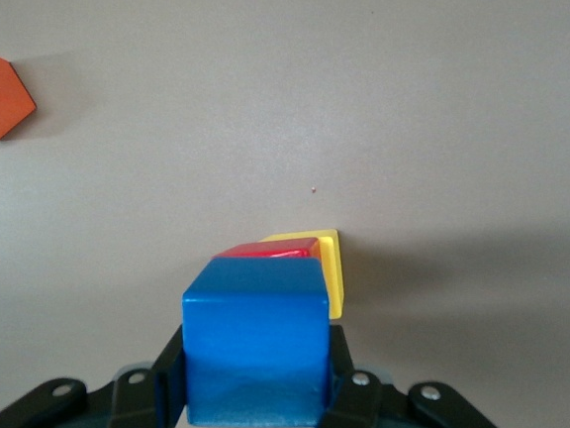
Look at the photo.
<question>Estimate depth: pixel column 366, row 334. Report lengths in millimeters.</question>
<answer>Around 271 millimeters.</answer>
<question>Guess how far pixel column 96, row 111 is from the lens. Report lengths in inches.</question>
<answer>It's about 11.9 inches away.</answer>
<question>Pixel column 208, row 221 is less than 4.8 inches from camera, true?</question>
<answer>no</answer>
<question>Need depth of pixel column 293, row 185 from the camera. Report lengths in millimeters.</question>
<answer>The camera is 275 millimeters from pixel column 293, row 185.</answer>
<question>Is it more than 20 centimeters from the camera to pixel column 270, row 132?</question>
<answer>yes</answer>
